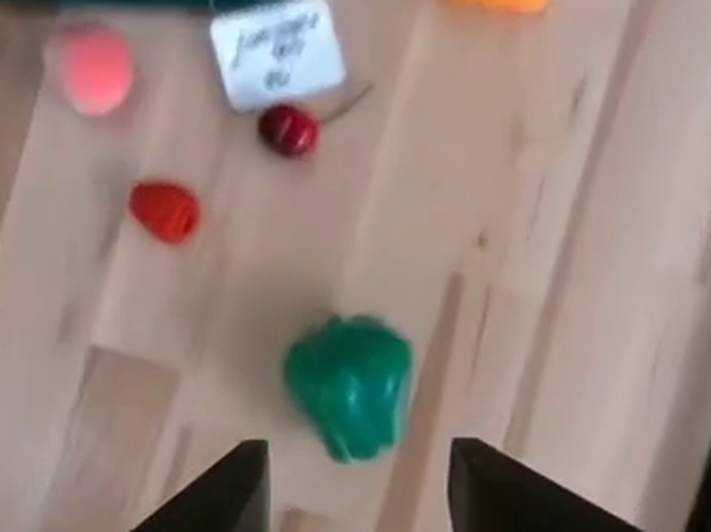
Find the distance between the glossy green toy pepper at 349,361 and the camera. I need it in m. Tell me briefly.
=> Around 0.248 m.
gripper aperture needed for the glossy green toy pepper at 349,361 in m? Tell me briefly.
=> It measures about 0.045 m.
